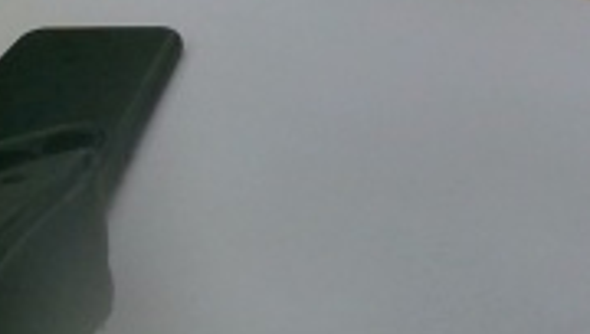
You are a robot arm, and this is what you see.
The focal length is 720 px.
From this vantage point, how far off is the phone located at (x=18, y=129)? It's 27.8 centimetres away.
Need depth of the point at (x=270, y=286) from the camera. About 21.6 centimetres from the camera.
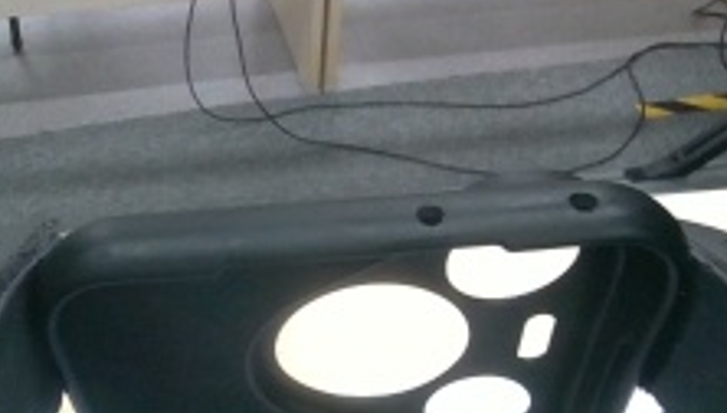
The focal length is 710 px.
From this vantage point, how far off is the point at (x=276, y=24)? It's 177.8 centimetres away.
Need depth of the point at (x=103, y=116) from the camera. About 148.9 centimetres from the camera.
